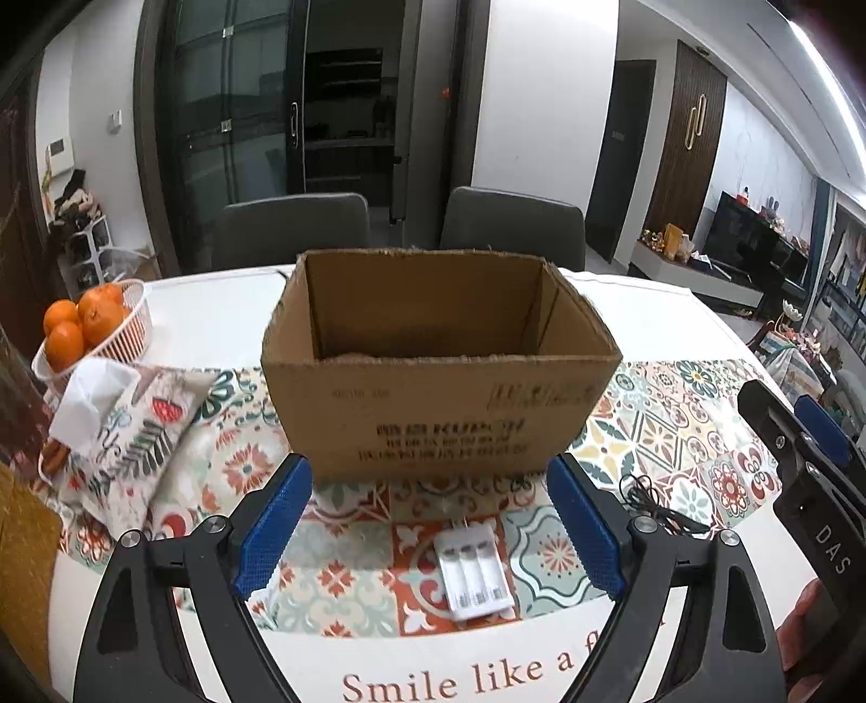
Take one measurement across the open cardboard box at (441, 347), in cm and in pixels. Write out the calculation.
Real size ≈ 19.7 cm
Edges: (438, 250), (445, 477)
Size in the image = sqrt((445 - 438)^2 + (477 - 250)^2) = 227 px
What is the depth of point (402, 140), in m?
1.279
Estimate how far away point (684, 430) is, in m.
0.338
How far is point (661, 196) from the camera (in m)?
1.936
